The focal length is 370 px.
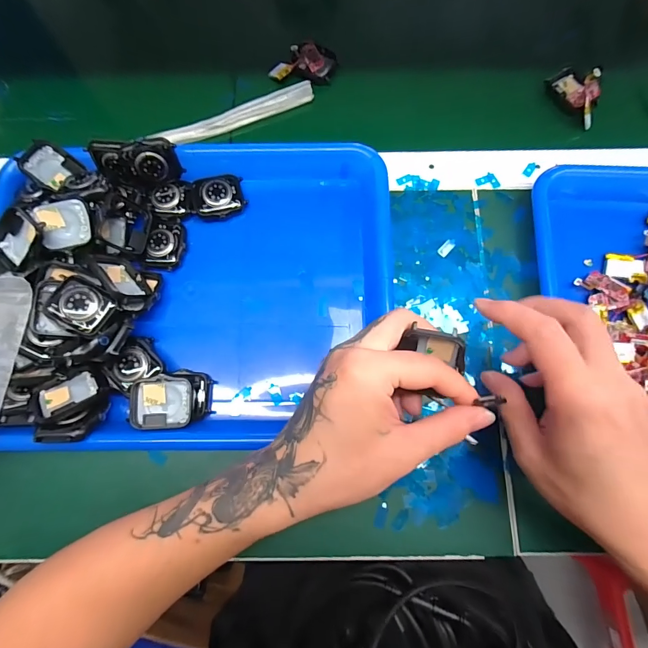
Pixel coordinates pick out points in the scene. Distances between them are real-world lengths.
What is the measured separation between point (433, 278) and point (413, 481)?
166mm

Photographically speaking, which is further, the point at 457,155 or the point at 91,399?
the point at 457,155

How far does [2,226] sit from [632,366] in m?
0.486

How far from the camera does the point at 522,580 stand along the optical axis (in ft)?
1.275

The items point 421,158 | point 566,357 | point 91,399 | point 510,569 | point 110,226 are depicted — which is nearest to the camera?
point 566,357

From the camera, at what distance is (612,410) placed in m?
0.191

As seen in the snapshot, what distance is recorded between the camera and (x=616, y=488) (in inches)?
7.36

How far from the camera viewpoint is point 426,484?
27.9 centimetres

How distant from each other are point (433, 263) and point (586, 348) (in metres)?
0.140

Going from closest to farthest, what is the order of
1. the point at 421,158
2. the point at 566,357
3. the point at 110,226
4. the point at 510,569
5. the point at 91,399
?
1. the point at 566,357
2. the point at 91,399
3. the point at 110,226
4. the point at 421,158
5. the point at 510,569

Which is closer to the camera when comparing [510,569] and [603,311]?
[603,311]

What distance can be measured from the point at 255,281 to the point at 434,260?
0.156 metres

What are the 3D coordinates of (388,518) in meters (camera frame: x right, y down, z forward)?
(0.048, 0.144, 0.272)

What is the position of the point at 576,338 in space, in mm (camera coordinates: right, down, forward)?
(148, 8, 215)

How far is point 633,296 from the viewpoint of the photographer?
0.299m

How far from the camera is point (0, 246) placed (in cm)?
28.3

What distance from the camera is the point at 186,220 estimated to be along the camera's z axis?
32.2cm

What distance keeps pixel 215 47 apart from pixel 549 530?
7.017 ft

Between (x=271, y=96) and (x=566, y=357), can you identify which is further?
(x=271, y=96)

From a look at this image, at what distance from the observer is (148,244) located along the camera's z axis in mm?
310

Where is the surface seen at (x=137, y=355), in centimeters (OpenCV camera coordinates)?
(-14.2, 2.4, 27.9)

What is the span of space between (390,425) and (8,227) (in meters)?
0.320

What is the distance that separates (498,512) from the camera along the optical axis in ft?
0.897
